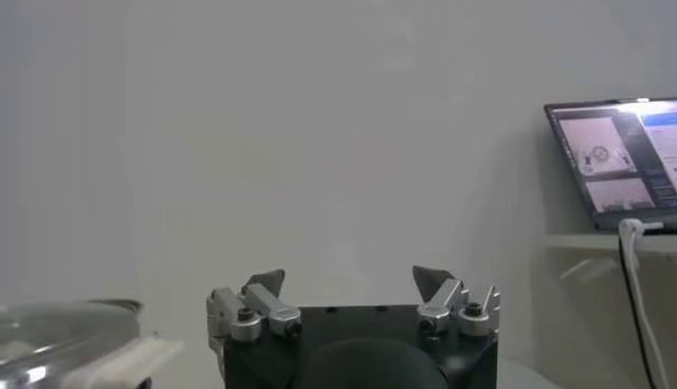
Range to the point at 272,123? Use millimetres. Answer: 587
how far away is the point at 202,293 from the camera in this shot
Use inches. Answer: 22.1
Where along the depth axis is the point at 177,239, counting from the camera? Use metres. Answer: 0.563
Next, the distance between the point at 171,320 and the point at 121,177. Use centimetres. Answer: 24.7
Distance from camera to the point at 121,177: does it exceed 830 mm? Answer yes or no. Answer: No
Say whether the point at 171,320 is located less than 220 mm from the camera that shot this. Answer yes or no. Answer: No
